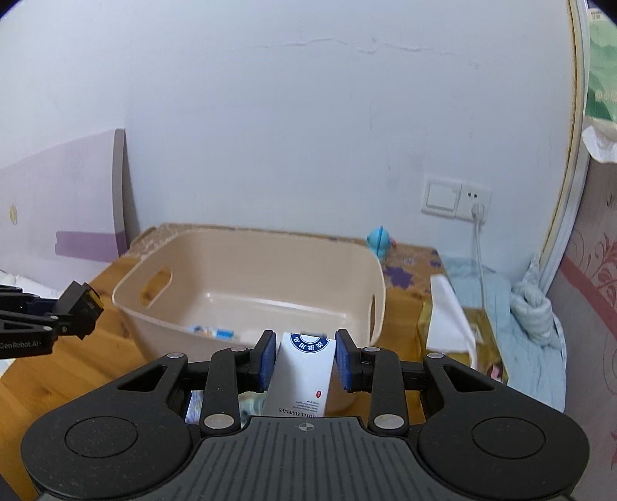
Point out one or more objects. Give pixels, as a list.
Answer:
- small blue-and-white packet (216, 332)

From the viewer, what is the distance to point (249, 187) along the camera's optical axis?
0.662 meters

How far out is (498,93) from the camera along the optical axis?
44.1 cm

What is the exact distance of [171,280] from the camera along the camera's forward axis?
39.8 centimetres

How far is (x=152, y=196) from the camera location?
2.329 feet

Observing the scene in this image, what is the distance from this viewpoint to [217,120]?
1.913 ft

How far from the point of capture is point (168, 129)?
60.4 cm

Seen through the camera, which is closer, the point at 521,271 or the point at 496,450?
the point at 496,450

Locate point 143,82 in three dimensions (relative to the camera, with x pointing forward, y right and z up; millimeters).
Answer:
(536, -426, 492)

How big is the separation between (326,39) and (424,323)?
57.5cm

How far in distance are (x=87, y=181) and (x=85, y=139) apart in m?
0.131

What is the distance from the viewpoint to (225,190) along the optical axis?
0.674 meters

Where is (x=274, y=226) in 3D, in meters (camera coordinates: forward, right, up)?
(0.708, -0.082, 0.111)

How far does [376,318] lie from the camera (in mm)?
280

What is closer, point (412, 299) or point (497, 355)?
point (497, 355)

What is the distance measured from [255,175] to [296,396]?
24.06 inches

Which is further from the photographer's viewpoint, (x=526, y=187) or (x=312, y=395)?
(x=526, y=187)

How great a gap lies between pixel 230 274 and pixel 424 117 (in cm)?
50.4
